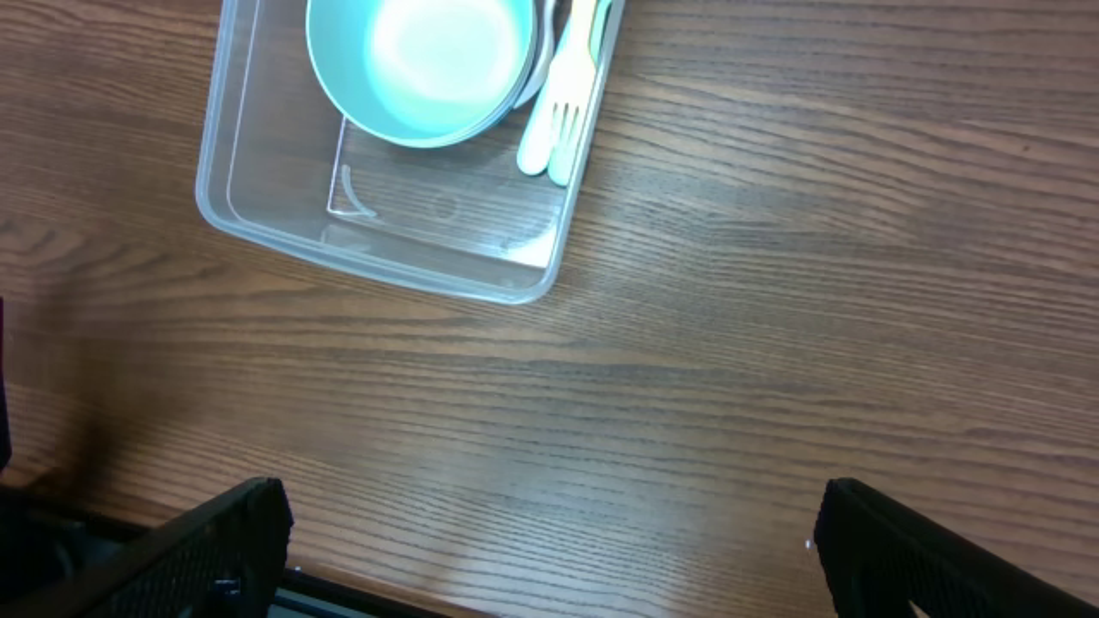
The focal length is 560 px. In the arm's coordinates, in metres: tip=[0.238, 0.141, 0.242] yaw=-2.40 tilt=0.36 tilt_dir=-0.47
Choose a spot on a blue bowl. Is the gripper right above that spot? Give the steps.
Blue bowl: at (421, 60)
Going straight down, the gripper lands at: (601, 328)
Error right in the picture ≈ -0.107 m
Error up in the picture ≈ 0.159 m
Picture right, in the arm's axes = (cos(yaw), sin(yaw)) = (cos(-2.40), sin(-2.40)) = (-0.737, -0.675)
Picture up, in the arm's axes = (-sin(yaw), cos(yaw)) = (0.675, -0.737)
Move = error right × picture right + error up × picture up = -0.107 × (-0.737, -0.675) + 0.159 × (0.675, -0.737) = (0.186, -0.045) m
Target = tip + move = (0.238, 0.141) + (0.186, -0.045) = (0.424, 0.096) m
Length of the move = √(0.186² + (-0.045)²) = 0.191 m
Lined up (within 0.02 m)? 0.191 ≥ 0.02, so no
